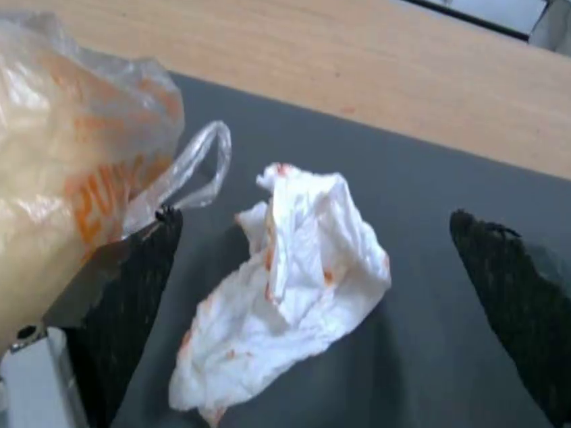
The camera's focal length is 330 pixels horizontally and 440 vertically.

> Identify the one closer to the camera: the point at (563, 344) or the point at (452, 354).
point at (563, 344)
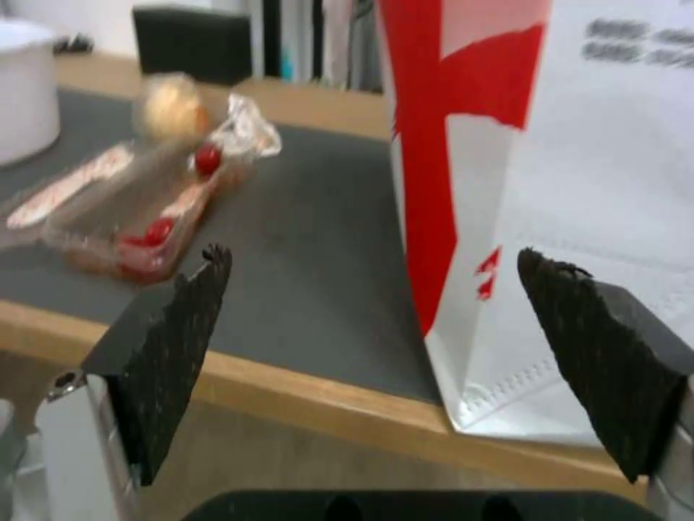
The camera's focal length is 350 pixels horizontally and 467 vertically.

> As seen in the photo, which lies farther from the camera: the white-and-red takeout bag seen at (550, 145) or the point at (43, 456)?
white-and-red takeout bag seen at (550, 145)
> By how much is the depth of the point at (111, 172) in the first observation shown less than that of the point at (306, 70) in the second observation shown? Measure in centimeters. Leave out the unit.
133.9
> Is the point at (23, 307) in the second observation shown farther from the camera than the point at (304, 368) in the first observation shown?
Yep.
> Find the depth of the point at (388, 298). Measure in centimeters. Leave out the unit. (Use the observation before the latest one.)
14.3
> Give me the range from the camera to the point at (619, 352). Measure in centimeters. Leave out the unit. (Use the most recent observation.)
8.3
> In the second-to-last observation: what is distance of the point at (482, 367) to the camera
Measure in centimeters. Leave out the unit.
13.6
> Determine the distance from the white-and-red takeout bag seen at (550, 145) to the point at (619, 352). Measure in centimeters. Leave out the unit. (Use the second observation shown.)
8.7
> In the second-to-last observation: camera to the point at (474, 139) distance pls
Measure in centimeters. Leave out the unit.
25.4
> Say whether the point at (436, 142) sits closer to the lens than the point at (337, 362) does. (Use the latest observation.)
Yep.
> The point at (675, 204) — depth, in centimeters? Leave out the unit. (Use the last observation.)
14.9
